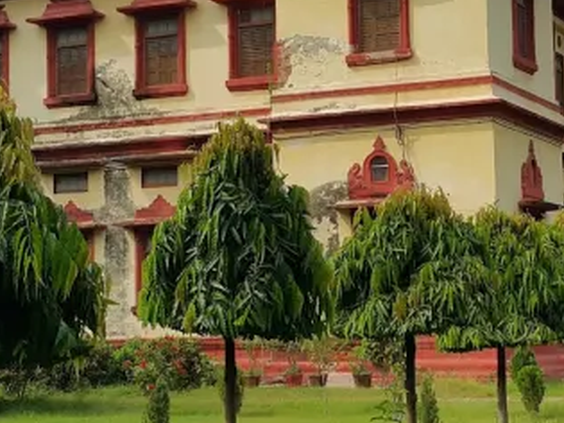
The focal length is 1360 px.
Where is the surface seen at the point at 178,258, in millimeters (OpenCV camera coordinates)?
(-874, 398, 11514)

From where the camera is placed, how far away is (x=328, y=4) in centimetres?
2651

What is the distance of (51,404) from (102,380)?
2.86 meters

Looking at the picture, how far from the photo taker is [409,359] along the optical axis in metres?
13.3

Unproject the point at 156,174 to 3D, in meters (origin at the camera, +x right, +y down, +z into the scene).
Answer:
(-2.67, -0.79, 29.06)

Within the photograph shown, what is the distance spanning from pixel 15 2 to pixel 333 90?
28.1 ft

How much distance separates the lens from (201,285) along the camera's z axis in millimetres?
11156

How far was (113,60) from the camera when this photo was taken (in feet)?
97.7

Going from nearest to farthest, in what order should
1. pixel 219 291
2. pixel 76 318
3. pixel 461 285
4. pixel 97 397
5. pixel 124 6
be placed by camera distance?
pixel 76 318 < pixel 219 291 < pixel 461 285 < pixel 97 397 < pixel 124 6

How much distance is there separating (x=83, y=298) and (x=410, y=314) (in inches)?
245

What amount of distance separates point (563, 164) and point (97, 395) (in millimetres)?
12615

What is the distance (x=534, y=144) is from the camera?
2713 centimetres

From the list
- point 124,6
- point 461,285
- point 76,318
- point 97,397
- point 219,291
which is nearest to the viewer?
point 76,318

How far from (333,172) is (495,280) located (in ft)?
39.4

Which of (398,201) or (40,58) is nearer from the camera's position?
(398,201)

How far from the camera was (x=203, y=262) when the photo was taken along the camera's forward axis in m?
11.2

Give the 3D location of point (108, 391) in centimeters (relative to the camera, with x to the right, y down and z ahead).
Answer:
(-301, 312, 2383)

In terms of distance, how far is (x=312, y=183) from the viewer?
2634 cm

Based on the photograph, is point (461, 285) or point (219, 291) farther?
point (461, 285)

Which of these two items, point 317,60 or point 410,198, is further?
point 317,60

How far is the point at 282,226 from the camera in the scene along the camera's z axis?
1145 cm

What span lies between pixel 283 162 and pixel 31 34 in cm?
741

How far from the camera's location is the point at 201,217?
11.3 meters
